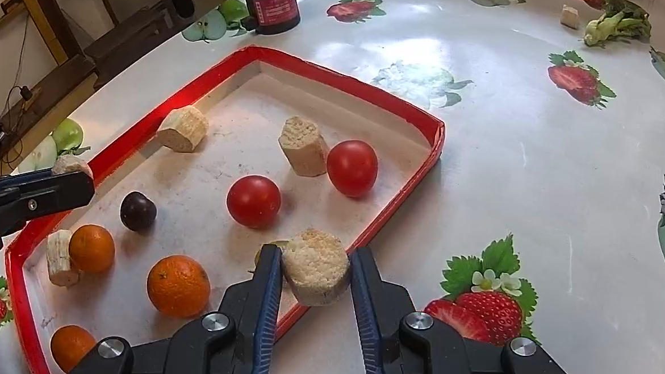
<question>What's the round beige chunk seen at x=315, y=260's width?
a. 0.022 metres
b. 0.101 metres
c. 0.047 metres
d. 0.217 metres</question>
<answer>a. 0.022 metres</answer>
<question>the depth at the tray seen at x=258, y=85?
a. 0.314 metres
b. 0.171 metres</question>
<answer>a. 0.314 metres</answer>
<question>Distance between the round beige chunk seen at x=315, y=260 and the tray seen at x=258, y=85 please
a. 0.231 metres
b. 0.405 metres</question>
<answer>a. 0.231 metres</answer>
